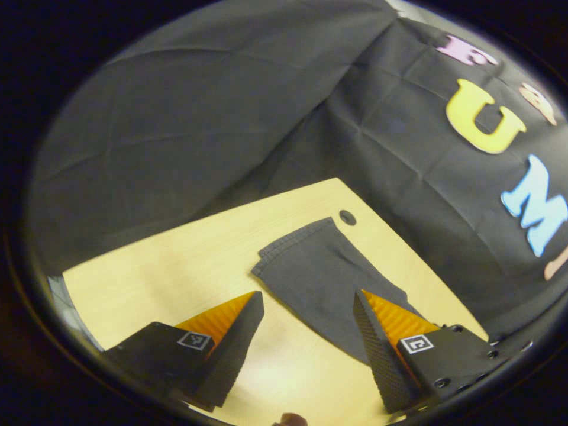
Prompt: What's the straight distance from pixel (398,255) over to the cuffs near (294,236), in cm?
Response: My estimate is 35.2 cm.

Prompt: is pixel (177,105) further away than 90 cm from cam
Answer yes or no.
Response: no

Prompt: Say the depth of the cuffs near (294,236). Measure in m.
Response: Estimated at 0.416 m.

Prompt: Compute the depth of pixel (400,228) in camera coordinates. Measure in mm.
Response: Estimated at 727 mm.

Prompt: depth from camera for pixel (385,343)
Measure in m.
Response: It's roughly 0.062 m from the lens.

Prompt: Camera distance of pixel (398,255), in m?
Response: It's about 0.498 m away.

